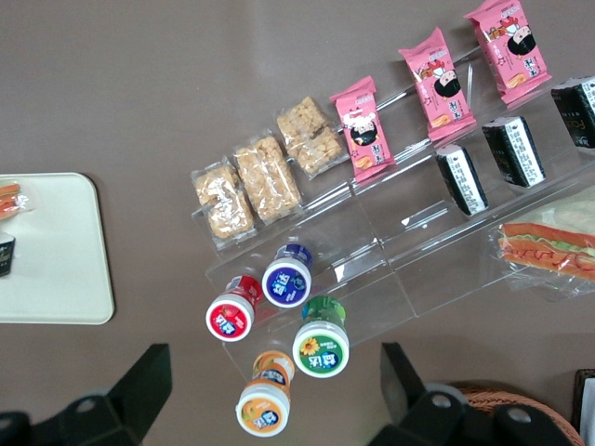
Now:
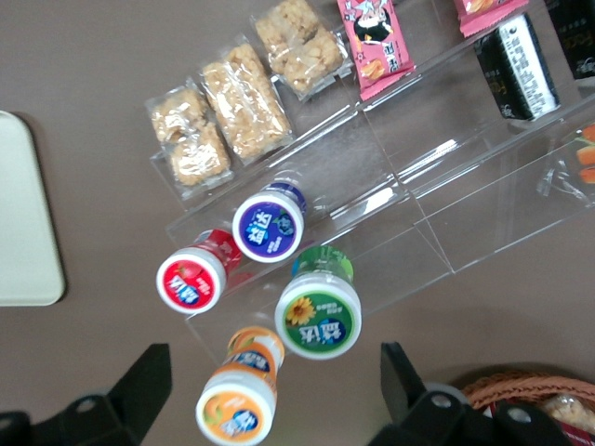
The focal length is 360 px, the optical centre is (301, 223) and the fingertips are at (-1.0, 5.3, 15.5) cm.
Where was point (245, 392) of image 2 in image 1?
[270, 398]
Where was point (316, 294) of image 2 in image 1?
[320, 336]
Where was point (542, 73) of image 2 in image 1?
[475, 186]
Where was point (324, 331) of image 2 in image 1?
[325, 359]
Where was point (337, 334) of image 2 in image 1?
[332, 361]
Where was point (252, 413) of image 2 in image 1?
[274, 413]
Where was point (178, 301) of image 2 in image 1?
[220, 332]
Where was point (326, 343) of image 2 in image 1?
[326, 367]
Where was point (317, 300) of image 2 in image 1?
[320, 340]
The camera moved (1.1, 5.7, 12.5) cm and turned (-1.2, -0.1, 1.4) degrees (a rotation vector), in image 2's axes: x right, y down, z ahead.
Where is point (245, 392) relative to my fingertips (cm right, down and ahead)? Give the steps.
Same point in image 1: (270, 398)
Lens distortion: small
Without the rotation = (270, 398) rotated by (1.2, 0.1, -1.4) degrees = (275, 389)
Parallax in x = 275 - 245 = 30 px
Pixels from centre = 275 - 301 = -26 px
Depth = (focal length * move right - pixels from centre * move ahead) / parallax = (360 * 1.1 - (-26) * 12.5) / 30 = (396 - (-325)) / 30 = 721 / 30 = 24.0 cm
Right of the camera = (x - centre x) * depth / focal length = (245 - 301) * 24.0 / 360 = -3.7 cm
Down from the camera = (y - centre y) * depth / focal length = (392 - 223) * 24.0 / 360 = 11.3 cm
From the fingertips = (right, down, depth) - fingertips = (-3.7, 11.3, 24.0) - (-1.0, 5.3, 15.5) = (-2.7, 6.0, 8.5) cm
Between the fingers? no
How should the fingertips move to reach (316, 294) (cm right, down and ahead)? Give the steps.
Same point in image 1: (320, 336)
Lens distortion: small
Without the rotation = (320, 336) rotated by (1.2, 0.1, -1.4) degrees = (323, 327)
Parallax in y = 327 - 294 = 33 px
Pixels from centre = 327 - 223 = 104 px
Depth = (focal length * move down - pixels from centre * move ahead) / parallax = (360 * 5.7 - 104 * 12.5) / 33 = (2052 - 1300) / 33 = 752 / 33 = 22.8 cm
Right of the camera = (x - centre x) * depth / focal length = (316 - 301) * 22.8 / 360 = 0.9 cm
Down from the camera = (y - centre y) * depth / focal length = (294 - 223) * 22.8 / 360 = 4.5 cm
From the fingertips = (right, down, depth) - fingertips = (0.9, 4.5, 22.8) - (-1.0, 5.3, 15.5) = (1.9, -0.8, 7.3) cm
Between the fingers? no
